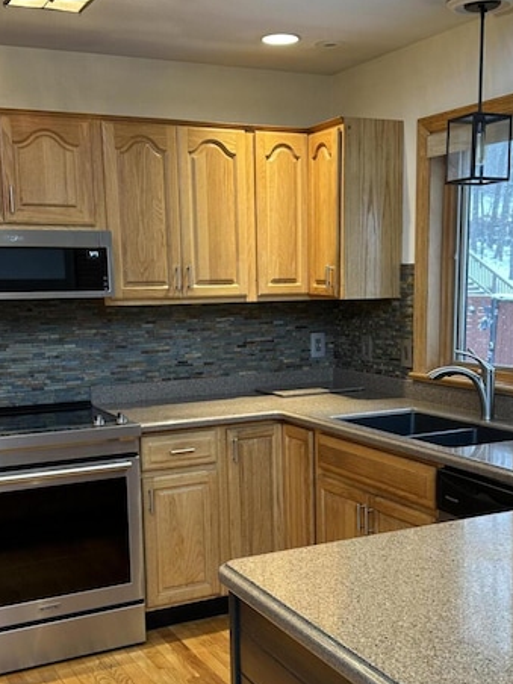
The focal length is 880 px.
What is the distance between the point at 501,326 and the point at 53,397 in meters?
1.98

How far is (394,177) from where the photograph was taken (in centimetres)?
397

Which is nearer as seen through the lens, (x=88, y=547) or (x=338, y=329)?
(x=88, y=547)

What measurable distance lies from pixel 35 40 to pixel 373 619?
306 centimetres

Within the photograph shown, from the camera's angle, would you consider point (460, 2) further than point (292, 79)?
No

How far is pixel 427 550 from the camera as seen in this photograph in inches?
71.2

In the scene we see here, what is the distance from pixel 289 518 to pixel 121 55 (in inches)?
85.7

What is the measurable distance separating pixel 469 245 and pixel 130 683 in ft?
7.41

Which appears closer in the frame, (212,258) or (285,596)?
(285,596)

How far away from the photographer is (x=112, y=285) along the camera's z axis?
12.2ft

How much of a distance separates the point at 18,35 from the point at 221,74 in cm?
99

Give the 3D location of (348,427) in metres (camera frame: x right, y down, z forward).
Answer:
(0.36, 0.33, 3.36)

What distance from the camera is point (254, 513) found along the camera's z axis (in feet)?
12.5

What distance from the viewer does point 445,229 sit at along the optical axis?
3.88 meters

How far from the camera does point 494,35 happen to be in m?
3.42

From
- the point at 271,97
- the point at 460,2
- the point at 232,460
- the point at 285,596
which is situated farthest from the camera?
the point at 271,97

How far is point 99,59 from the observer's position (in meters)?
4.01

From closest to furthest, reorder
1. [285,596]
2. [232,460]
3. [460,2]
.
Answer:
[285,596] < [460,2] < [232,460]

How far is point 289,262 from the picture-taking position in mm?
4123

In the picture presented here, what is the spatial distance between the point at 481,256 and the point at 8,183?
6.40 feet

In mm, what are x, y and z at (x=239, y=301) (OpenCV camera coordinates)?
(-75, -180, 4091)

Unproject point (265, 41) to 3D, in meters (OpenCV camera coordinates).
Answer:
(0.04, -1.25, 3.80)

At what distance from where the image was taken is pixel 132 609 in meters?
3.53
